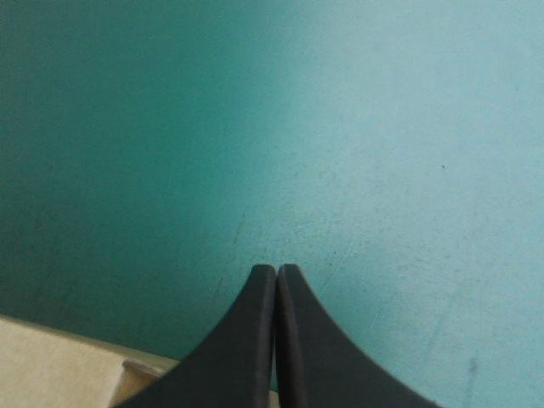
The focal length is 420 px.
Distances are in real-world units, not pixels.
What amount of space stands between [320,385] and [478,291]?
0.297 meters

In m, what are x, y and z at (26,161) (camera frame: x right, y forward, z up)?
(-0.241, 0.418, 0.022)

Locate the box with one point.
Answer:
(50, 365)

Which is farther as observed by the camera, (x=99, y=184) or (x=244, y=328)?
(x=99, y=184)

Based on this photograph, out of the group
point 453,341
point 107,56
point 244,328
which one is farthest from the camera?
point 107,56

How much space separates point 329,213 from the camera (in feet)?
1.163

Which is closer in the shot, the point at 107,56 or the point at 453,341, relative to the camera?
the point at 453,341

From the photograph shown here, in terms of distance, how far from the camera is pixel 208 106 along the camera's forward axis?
40.3 centimetres

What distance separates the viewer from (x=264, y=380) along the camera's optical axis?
2.68 inches

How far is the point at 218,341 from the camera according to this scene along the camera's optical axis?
7.9cm

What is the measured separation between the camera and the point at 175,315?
0.352 meters

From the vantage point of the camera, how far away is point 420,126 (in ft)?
1.188

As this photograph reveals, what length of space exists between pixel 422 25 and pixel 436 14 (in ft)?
0.056

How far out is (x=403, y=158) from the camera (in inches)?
14.05

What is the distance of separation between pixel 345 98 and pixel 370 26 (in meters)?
0.077

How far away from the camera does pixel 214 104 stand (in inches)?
15.87

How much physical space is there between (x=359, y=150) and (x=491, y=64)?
0.137 metres

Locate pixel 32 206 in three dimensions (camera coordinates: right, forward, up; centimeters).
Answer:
(-22.7, 40.3, -2.2)
